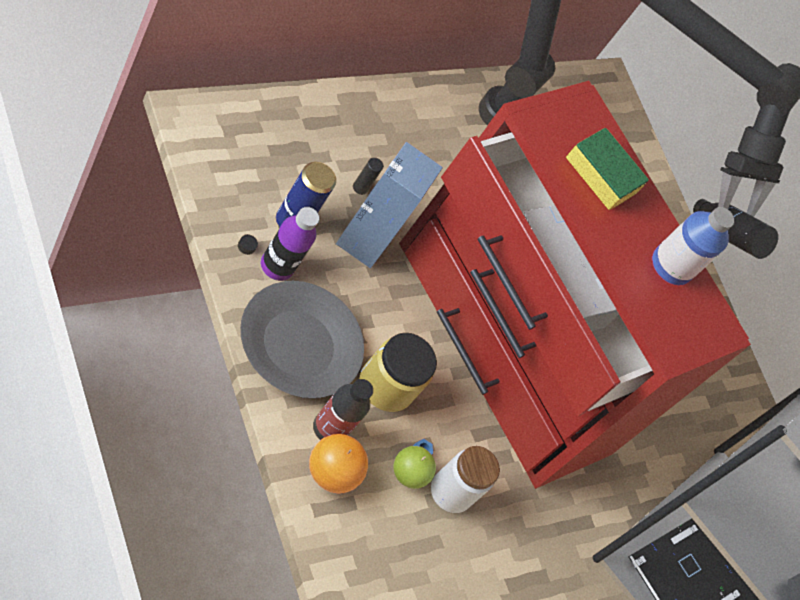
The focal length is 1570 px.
Prompt: Depth to the jar @ (x=399, y=371), please. A rough figure will do.
Response: 2.2 m.

Prompt: teleop here, will the bottle @ (x=290, y=245) fit between the pads at 0.04 m open?
Response: No.

Prompt: Would the jar @ (x=399, y=371) go between two walls 0.1 m apart?
Response: No.

